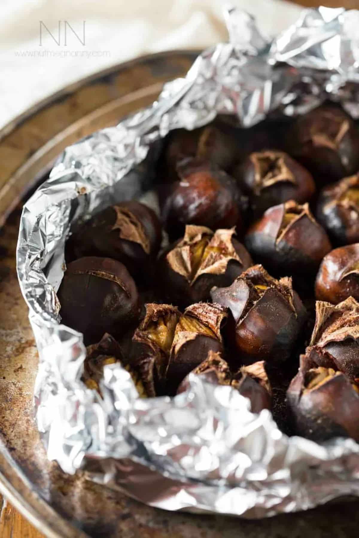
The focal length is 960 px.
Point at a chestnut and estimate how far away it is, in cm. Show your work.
Location: (262, 316)
Endpoints: (245, 271), (279, 362)
Size in pixels = sqrt((279 - 245)^2 + (362 - 271)^2) = 97 px
True size ≈ 3.0 cm
Distance = focal length * true size / size in pixels = 960 * 3.0 / 97 = 29.7 cm
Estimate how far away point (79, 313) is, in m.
0.301
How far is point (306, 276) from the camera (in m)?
0.331
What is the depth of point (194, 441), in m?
0.260
